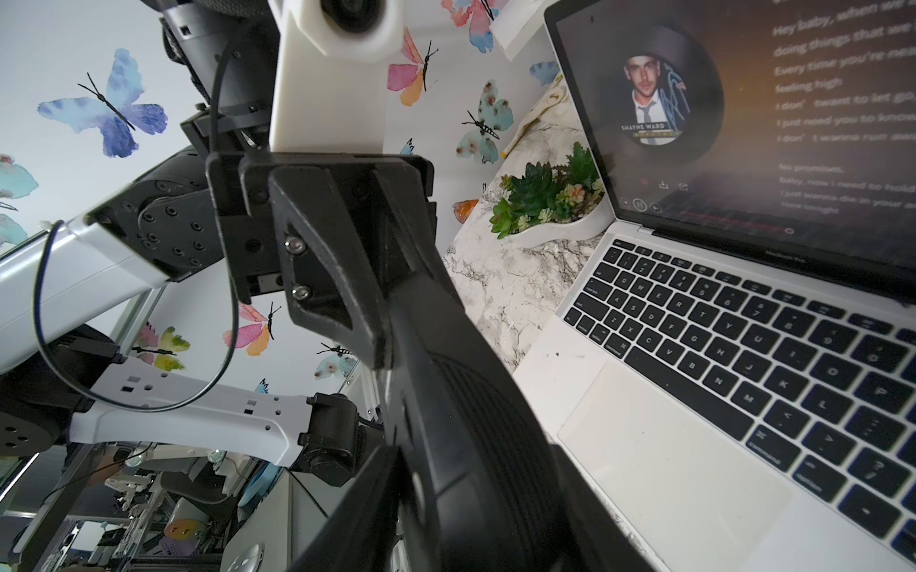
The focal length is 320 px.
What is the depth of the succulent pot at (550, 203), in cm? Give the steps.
Physical size ≈ 9.5 cm
Opposite edges: (528, 162), (561, 238)
Apparent size = √((561 - 528)² + (238 - 162)²) = 83 px
Distance = focal length × physical size / apparent size = 320 × 9.5 / 83 = 36.6 cm
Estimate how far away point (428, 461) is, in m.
0.062
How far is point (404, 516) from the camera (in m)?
0.084
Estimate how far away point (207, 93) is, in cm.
15.7
